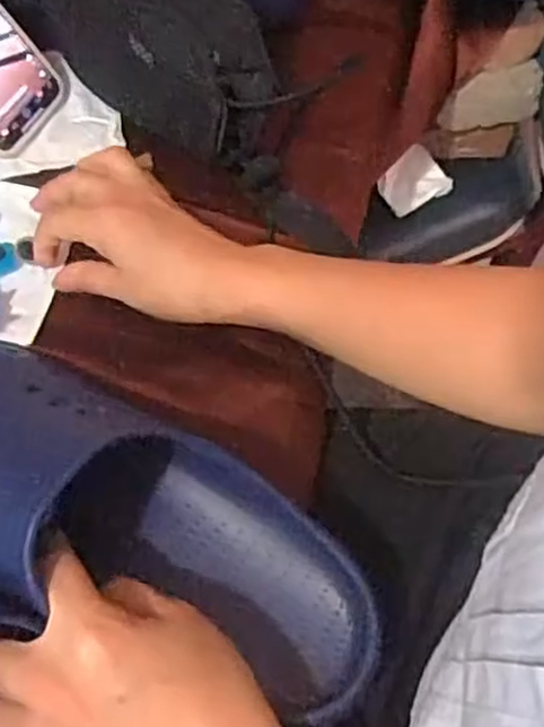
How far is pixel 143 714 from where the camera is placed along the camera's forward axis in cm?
32.0

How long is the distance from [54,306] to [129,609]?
0.706ft

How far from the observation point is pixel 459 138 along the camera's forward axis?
2.423 ft

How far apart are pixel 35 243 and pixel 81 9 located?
172 mm

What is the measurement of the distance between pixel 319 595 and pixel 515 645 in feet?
0.46

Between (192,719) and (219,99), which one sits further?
(219,99)

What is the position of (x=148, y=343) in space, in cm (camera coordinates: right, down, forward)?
(-7.4, -1.2, 47.5)

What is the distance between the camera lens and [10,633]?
336 millimetres

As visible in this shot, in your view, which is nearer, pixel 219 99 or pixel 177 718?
pixel 177 718

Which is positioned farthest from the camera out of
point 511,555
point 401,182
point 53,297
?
point 401,182

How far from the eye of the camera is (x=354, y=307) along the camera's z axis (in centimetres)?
44.1

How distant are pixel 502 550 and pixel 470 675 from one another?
44 mm

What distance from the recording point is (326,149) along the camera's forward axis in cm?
55.0

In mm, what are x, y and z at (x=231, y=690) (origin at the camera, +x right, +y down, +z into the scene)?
(-17, 130, 335)

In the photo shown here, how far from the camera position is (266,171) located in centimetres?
52.1

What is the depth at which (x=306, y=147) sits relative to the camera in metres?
0.54

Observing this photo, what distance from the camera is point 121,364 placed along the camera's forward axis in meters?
0.47

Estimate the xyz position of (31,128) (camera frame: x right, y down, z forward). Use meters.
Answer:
(-0.169, -0.165, 0.538)

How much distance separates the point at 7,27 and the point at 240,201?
0.20 metres

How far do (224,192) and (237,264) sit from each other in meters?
0.10

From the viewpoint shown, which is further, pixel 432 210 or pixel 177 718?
pixel 432 210

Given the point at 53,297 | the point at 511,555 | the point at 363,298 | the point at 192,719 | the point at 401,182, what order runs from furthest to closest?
the point at 401,182
the point at 53,297
the point at 363,298
the point at 192,719
the point at 511,555

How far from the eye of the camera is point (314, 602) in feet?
1.32
